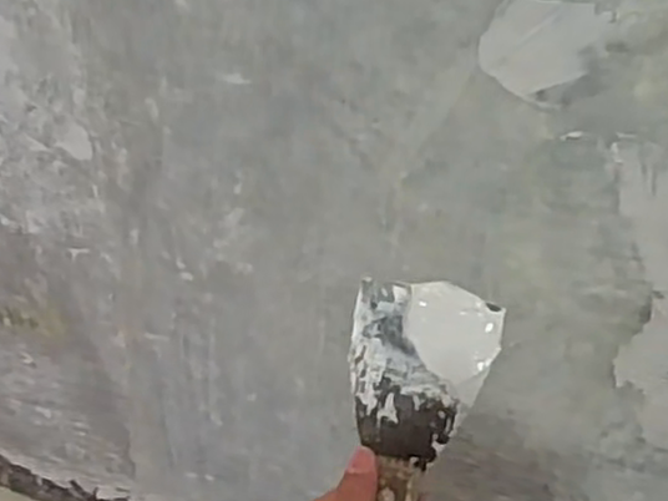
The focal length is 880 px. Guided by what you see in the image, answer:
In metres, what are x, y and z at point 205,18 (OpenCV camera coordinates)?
(-0.075, -0.134, 0.510)

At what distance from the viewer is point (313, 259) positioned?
24.17 inches

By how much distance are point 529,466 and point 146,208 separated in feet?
1.15

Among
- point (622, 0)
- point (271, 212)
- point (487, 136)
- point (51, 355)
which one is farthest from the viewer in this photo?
point (51, 355)

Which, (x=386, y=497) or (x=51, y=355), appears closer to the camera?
(x=386, y=497)

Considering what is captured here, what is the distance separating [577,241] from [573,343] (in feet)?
0.28

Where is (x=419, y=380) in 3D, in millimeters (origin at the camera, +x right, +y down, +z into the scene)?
(44, 69, 471)

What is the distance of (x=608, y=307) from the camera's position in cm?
56.2

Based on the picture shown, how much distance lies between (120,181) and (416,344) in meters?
0.27

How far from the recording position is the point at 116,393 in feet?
2.63

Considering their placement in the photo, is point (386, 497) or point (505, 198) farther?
point (505, 198)

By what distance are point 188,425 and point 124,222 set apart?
0.783ft

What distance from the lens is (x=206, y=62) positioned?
0.53m

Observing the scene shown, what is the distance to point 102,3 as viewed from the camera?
52.6cm

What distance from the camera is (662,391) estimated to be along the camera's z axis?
0.60 meters

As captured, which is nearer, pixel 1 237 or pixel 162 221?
pixel 162 221

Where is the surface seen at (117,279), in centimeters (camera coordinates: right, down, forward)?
(-17.3, 2.3, 69.2)

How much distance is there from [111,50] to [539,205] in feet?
0.90

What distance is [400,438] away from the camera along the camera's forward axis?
18.51 inches

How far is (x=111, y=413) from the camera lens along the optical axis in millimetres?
824

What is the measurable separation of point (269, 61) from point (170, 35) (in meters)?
0.06

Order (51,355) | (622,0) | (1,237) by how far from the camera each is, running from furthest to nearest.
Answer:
1. (51,355)
2. (1,237)
3. (622,0)

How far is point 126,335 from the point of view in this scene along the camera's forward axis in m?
0.73
